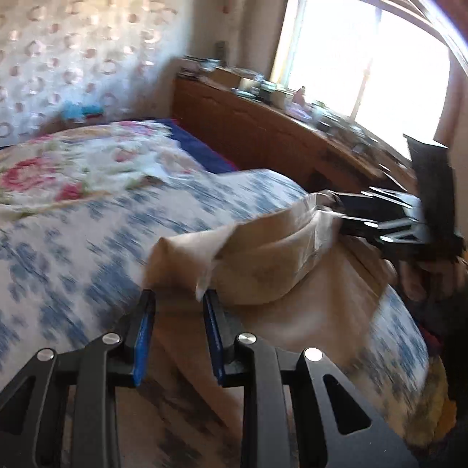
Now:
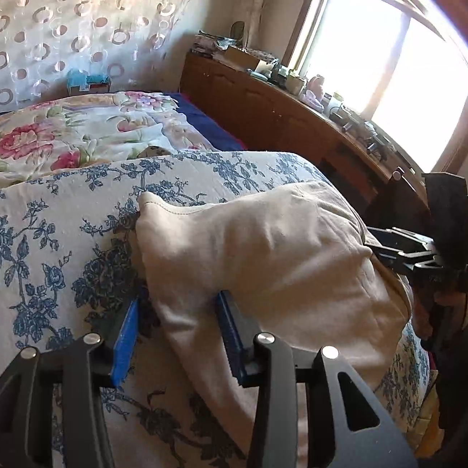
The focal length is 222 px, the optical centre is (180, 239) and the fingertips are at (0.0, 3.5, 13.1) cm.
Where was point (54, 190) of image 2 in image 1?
[67, 221]
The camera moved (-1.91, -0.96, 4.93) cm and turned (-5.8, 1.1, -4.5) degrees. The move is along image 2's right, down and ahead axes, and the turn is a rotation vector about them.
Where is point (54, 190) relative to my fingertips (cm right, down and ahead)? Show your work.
Same point in image 1: (67, 221)
Lens distortion: too large to triangulate
Estimated depth ≈ 16.2 cm
Right of the camera ≈ -10.6 cm
Down from the camera ≈ -4.2 cm
Offset = (right, down, depth) - fingertips = (-10.6, -4.2, 16.2) - (0.0, 3.5, 13.1) = (-10.6, -7.7, 3.1) cm
Is that point where the fingertips would close? no
